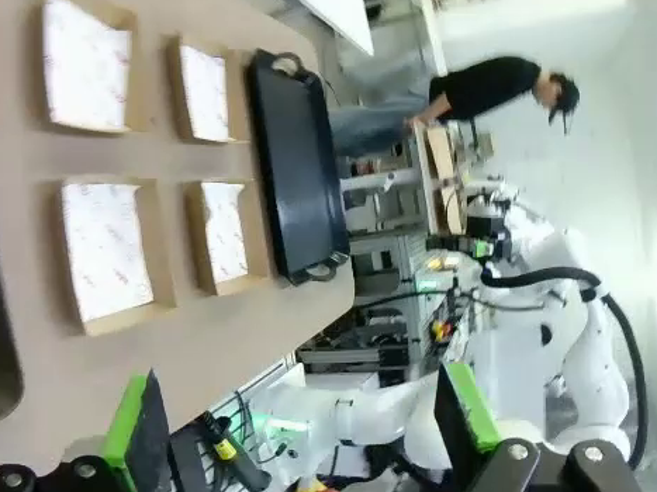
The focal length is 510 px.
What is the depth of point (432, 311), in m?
2.504
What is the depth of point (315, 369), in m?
2.480
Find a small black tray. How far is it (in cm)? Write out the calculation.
Position in the image: (304, 203)
Edges: (279, 54), (317, 280)
Size in the image = √((317 − 279)² + (280 − 54)²) = 229 px
Physical size ≈ 41.4 cm
Distance = focal length × physical size / size in the image = 510 × 41.4 / 229 = 92.2 cm
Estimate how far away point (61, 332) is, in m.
0.408
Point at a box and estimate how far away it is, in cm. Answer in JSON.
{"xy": [207, 100], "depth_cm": 67.7}
